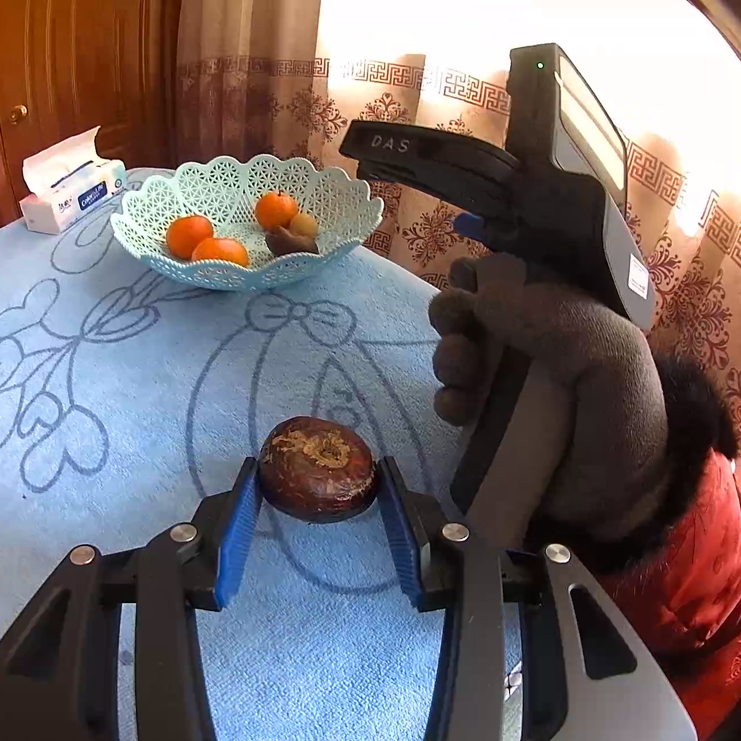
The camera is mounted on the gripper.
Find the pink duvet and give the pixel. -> I don't see the pink duvet anywhere in the frame.
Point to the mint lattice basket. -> (351, 196)
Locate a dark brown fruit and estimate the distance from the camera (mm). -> (316, 467), 112 mm
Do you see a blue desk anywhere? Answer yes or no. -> Yes.
